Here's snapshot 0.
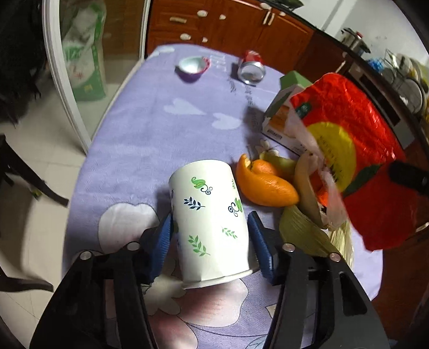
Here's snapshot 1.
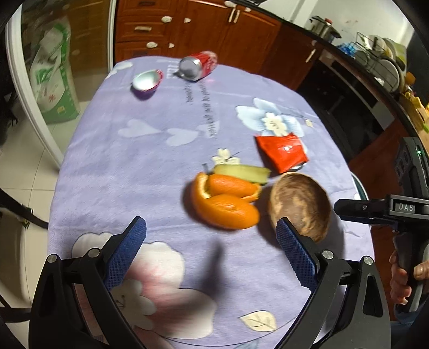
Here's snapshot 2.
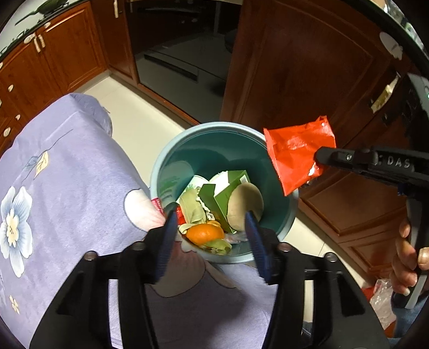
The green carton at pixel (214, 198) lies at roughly 30.7 cm from the camera.
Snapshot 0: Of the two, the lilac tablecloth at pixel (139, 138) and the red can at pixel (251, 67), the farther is the red can.
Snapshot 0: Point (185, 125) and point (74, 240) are 19.1 cm apart.
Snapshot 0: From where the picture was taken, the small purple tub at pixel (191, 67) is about 26.2 cm away.
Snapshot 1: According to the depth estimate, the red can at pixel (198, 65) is 27.7 cm from the camera.
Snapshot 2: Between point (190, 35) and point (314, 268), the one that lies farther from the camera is point (190, 35).
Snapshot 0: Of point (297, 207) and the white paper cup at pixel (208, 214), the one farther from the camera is point (297, 207).
